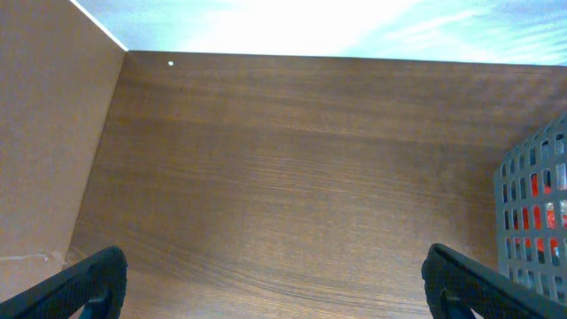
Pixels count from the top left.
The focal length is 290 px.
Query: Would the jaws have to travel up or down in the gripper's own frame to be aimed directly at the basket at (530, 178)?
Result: Down.
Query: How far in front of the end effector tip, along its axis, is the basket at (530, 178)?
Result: 23.3 cm.
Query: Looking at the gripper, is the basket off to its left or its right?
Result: Right.
